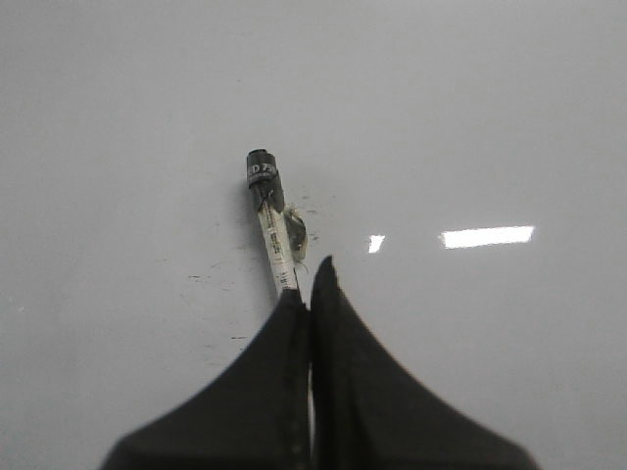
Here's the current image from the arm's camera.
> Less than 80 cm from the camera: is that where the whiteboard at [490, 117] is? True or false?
true
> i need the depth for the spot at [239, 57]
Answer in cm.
About 35.4 cm from the camera.
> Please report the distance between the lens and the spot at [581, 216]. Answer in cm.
32.4 cm, roughly.
